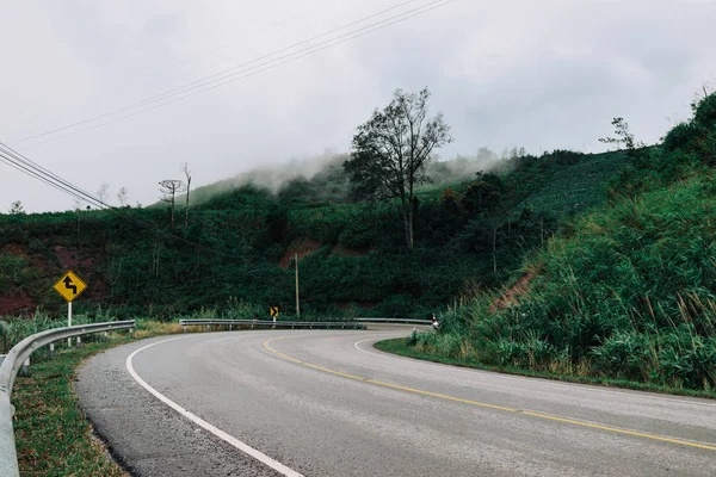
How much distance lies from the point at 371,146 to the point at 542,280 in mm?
38551

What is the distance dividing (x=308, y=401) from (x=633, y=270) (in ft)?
33.3

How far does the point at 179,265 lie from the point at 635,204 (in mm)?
49534

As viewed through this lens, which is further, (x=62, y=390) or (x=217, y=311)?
(x=217, y=311)

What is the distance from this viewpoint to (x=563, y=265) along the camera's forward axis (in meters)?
15.7

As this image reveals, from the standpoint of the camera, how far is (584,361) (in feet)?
38.6

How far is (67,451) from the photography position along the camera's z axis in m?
5.05

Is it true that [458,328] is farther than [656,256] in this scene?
Yes

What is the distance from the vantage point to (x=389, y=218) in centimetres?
5803

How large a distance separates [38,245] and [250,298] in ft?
85.1

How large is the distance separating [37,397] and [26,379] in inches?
96.0

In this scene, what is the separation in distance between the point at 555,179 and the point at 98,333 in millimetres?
68830

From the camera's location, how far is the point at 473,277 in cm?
4059

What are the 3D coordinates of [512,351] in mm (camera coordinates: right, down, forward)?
(4256, 3106, 13242)

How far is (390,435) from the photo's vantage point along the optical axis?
5633 millimetres

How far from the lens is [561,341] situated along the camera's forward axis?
41.8ft

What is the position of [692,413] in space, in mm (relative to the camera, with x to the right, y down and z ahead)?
(4816, 2515, 6918)

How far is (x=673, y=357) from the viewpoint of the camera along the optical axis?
10.2 meters

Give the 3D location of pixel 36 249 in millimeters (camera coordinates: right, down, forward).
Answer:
(-35344, 1246, 52844)

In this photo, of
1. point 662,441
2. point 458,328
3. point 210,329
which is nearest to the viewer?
point 662,441

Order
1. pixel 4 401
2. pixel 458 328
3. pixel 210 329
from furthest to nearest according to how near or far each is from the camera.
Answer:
pixel 210 329 > pixel 458 328 > pixel 4 401

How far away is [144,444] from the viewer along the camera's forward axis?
212 inches
